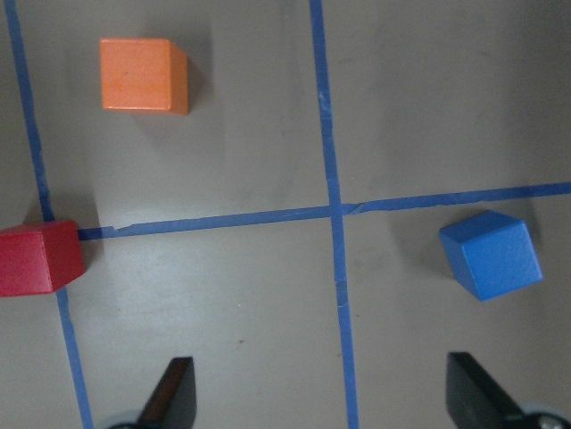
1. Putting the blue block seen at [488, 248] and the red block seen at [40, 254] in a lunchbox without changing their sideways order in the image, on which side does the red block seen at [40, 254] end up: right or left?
Left.
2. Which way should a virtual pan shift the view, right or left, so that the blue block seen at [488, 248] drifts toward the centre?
Right.
